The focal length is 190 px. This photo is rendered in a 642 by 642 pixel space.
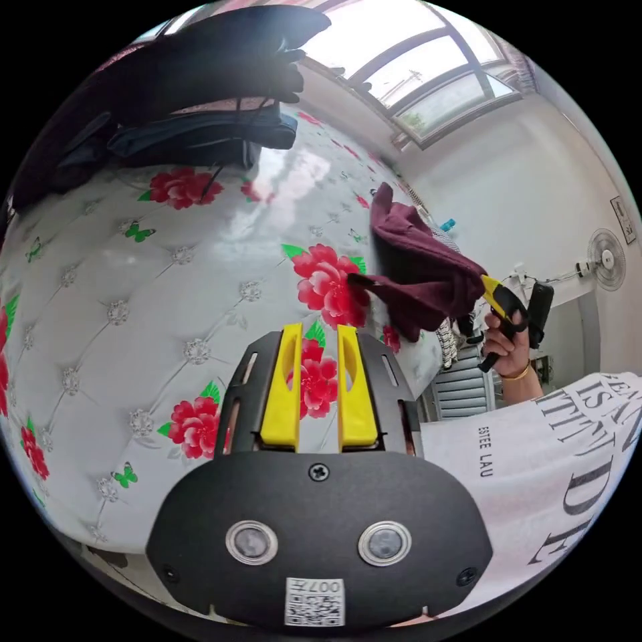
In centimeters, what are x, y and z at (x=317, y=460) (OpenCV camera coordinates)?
(-0.2, 4.1, 4.9)

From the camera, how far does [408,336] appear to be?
1.560 ft

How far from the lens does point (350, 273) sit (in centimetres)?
39.7

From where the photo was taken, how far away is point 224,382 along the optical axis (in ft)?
0.68

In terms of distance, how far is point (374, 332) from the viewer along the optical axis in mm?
403

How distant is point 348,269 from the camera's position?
41.7 centimetres

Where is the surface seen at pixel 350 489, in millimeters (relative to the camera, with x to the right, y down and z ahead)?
(8, 47, 42)

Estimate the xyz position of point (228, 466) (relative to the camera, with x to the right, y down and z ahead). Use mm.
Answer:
(-30, 44, 45)

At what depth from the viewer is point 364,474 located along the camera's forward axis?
4.5cm

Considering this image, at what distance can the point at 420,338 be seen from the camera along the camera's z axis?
52.7 cm

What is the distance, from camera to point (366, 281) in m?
0.37

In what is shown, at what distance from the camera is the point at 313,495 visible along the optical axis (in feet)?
0.13
